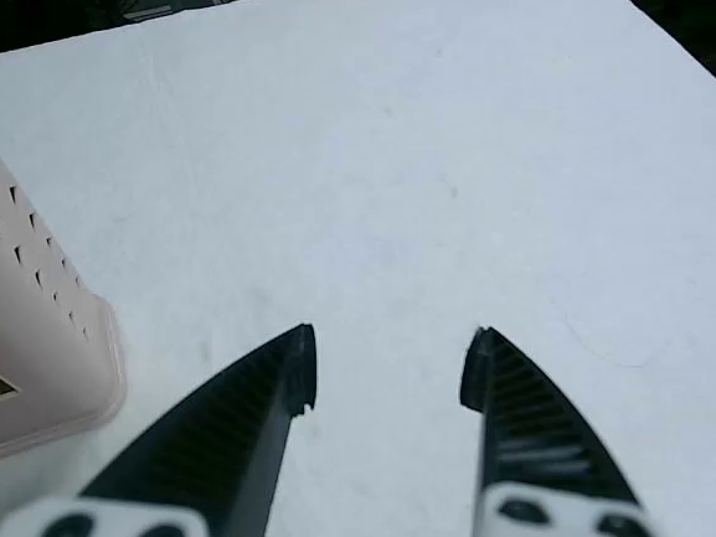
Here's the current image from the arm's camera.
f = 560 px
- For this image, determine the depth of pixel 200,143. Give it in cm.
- 35.5 cm
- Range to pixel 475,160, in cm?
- 36.1 cm
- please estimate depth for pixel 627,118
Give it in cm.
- 38.8 cm
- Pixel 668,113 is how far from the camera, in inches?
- 15.4 in
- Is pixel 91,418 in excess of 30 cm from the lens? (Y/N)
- N
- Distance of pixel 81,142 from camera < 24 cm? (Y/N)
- N
